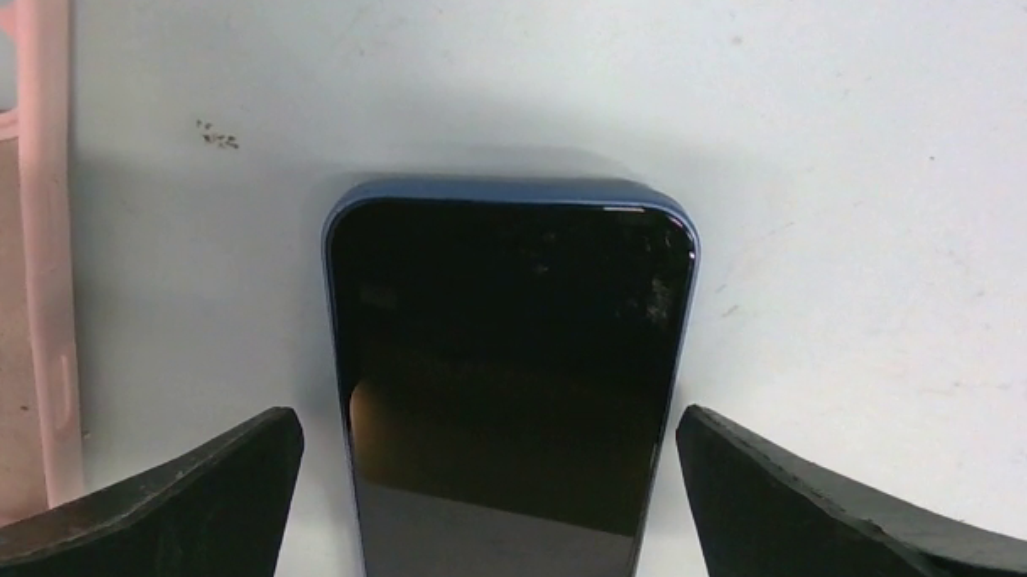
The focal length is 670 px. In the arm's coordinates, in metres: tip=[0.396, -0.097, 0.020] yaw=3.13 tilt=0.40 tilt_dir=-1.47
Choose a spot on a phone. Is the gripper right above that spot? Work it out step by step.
Phone: at (507, 312)
Spot straight below the gripper: (486, 418)
Gap right in the picture ≈ 0.005 m
Gap up in the picture ≈ 0.027 m
Picture right, in the arm's axes = (cos(yaw), sin(yaw)) = (cos(3.13), sin(3.13)) = (-1.000, 0.012)
Picture up, in the arm's axes = (-sin(yaw), cos(yaw)) = (-0.012, -1.000)
Move = gap right × picture right + gap up × picture up = 0.005 × (-1.000, 0.012) + 0.027 × (-0.012, -1.000) = (-0.005, -0.027) m
Target = tip + move = (0.396, -0.097) + (-0.005, -0.027) = (0.391, -0.124) m
Distance to move = √((-0.005)² + (-0.027)²) = 0.027 m
Lined up (within 0.02 m)? 0.027 ≥ 0.02, so no
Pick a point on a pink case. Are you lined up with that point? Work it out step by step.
Pink case: at (10, 350)
Spot straight below the gripper: (486, 418)
Gap right in the picture ≈ -0.106 m
Gap up in the picture ≈ 0.015 m
Picture right, in the arm's axes = (cos(yaw), sin(yaw)) = (cos(3.13), sin(3.13)) = (-1.000, 0.012)
Picture up, in the arm's axes = (-sin(yaw), cos(yaw)) = (-0.012, -1.000)
Move = gap right × picture right + gap up × picture up = -0.106 × (-1.000, 0.012) + 0.015 × (-0.012, -1.000) = (0.106, -0.016) m
Target = tip + move = (0.396, -0.097) + (0.106, -0.016) = (0.502, -0.113) m
Distance to move = √(0.106² + (-0.016)²) = 0.107 m
Lined up (within 0.02 m)? 0.107 ≥ 0.02, so no
